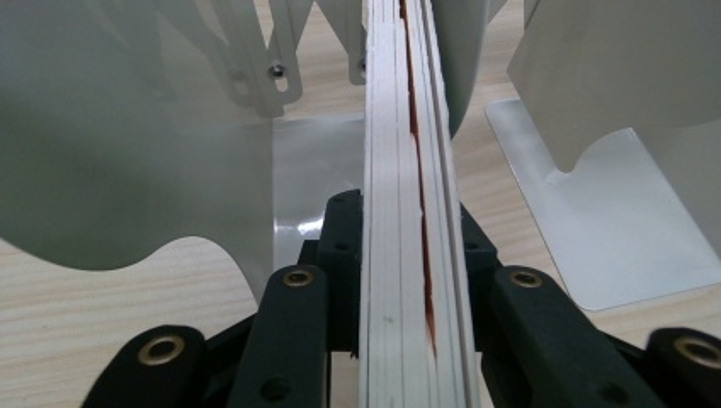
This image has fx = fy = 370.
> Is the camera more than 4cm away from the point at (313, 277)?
Yes
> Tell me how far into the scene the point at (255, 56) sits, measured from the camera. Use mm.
188mm
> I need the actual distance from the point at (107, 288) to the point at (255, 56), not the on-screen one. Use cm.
14.0cm
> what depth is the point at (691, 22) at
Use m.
0.116m
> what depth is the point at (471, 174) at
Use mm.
216mm
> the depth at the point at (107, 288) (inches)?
7.4in
